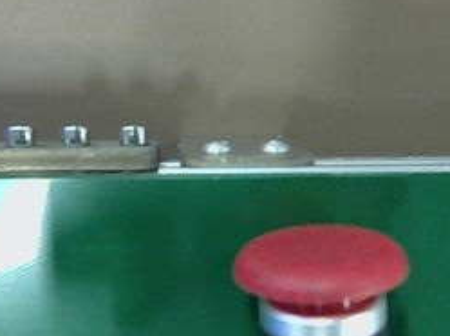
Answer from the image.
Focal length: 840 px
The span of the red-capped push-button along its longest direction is 4.2 cm.
